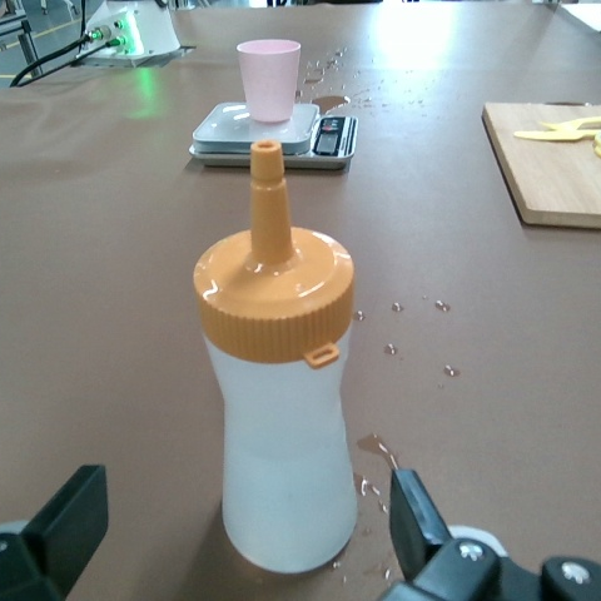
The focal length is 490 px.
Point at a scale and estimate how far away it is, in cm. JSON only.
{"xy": [316, 143], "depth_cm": 60.2}
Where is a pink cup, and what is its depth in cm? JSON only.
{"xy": [269, 61], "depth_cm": 55.9}
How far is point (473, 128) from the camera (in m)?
0.679
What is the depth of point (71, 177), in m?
0.601
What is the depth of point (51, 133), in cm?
72.8
